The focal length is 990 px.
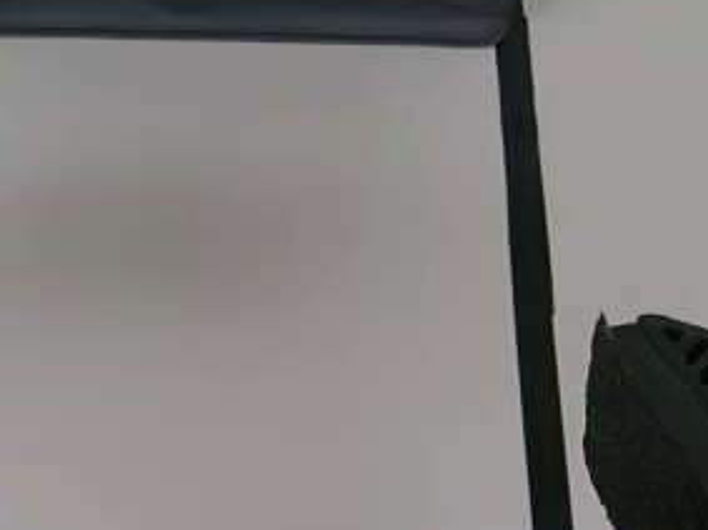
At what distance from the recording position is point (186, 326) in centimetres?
46.2

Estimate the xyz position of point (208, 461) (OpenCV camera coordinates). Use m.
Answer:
(-0.065, 0.087, 0.434)

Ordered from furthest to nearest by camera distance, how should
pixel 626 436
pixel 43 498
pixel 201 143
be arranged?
pixel 201 143 > pixel 43 498 > pixel 626 436

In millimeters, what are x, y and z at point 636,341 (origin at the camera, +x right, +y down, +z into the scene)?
(30, 8, 107)

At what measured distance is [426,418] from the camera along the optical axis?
1.469 feet

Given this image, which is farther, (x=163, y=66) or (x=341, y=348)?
(x=163, y=66)

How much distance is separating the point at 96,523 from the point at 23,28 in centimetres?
27.0

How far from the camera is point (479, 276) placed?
48.0cm

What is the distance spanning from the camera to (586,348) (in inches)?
18.35

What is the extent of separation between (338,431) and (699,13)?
1.033ft

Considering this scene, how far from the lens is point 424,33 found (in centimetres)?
53.3

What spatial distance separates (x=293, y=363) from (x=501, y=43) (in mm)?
217

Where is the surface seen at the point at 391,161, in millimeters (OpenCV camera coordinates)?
(19, -53, 507)

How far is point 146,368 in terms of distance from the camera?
45.2 cm

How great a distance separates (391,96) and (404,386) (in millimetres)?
161

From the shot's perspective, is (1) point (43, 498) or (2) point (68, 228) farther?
(2) point (68, 228)

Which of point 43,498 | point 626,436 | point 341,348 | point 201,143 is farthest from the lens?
point 201,143

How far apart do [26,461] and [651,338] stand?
37.7 centimetres

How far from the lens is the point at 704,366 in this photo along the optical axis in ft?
0.333

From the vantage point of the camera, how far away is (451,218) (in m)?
0.494

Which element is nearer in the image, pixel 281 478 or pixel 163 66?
pixel 281 478

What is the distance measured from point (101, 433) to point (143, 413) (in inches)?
0.82

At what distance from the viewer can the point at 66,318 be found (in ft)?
1.510
